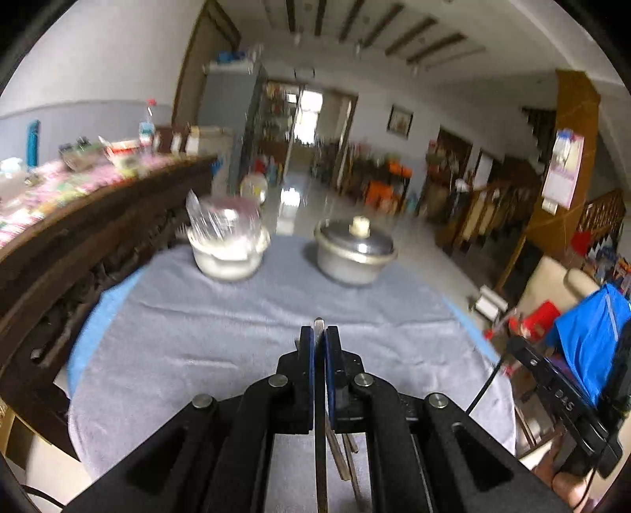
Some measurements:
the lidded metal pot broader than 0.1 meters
yes
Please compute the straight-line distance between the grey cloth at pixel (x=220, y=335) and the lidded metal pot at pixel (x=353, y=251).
I'd say 0.330 meters.
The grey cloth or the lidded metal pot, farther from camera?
The lidded metal pot sits farther back.
